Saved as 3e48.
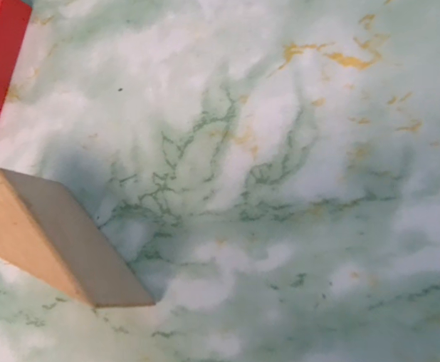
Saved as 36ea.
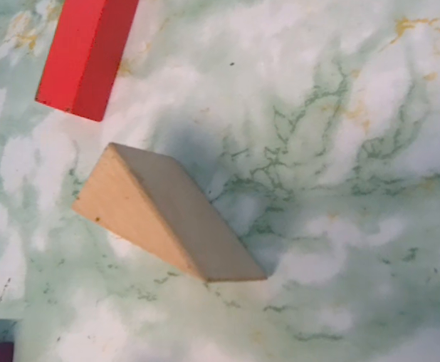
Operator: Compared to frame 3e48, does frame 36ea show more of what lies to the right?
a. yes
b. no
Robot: b
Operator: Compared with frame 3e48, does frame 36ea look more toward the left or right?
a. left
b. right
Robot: a
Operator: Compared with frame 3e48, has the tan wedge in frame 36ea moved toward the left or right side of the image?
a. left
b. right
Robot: b
